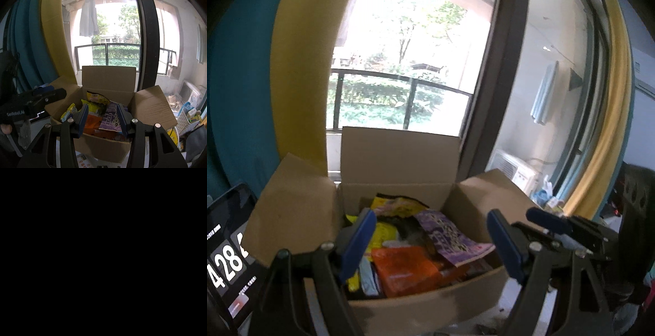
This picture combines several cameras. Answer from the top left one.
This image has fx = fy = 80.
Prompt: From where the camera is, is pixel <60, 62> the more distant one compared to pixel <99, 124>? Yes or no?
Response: yes

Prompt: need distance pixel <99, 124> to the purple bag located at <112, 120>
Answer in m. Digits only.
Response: 0.049

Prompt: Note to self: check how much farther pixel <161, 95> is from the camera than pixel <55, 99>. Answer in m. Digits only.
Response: 0.115

